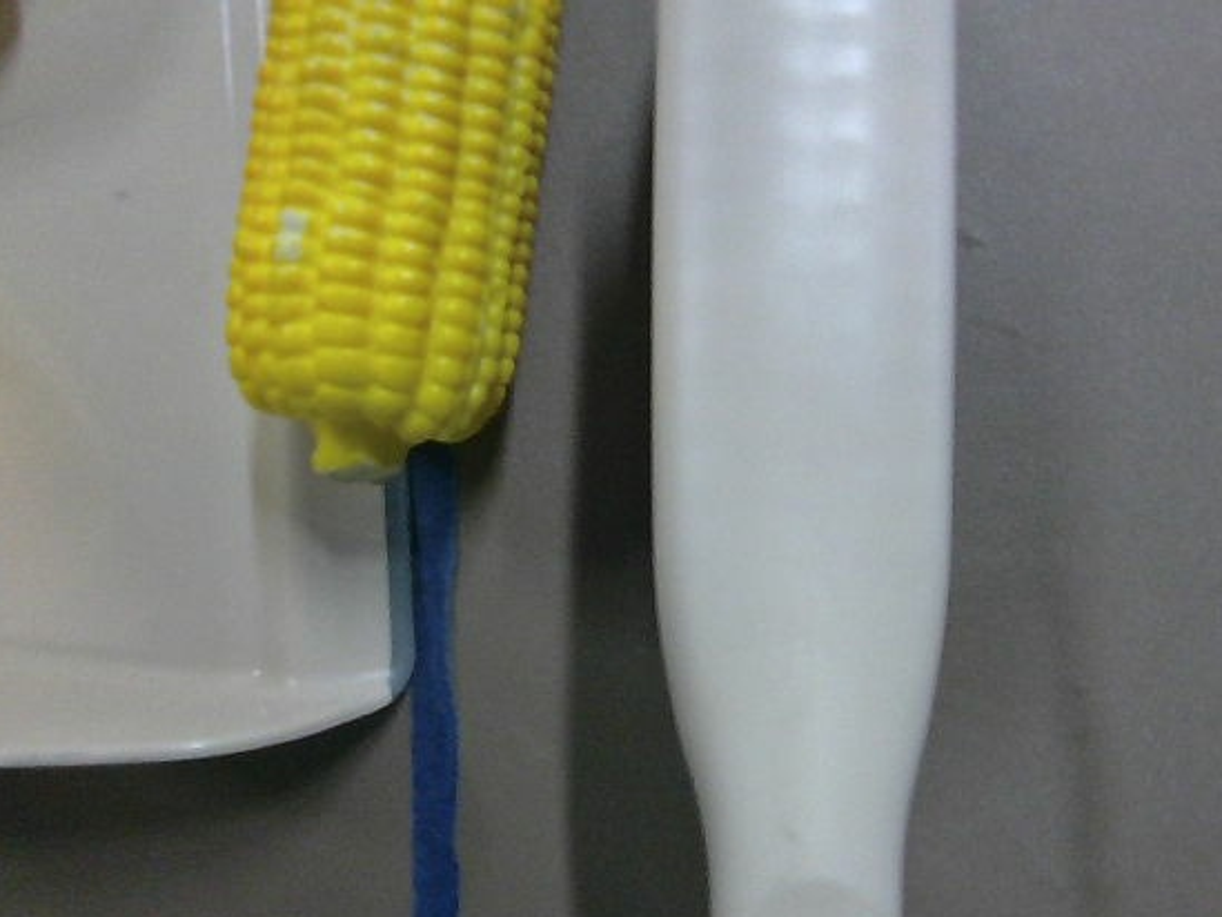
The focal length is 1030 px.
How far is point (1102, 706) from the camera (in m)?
0.205
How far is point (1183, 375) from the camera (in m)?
0.203
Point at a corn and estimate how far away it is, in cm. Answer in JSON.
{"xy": [379, 268], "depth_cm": 16.3}
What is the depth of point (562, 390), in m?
0.210
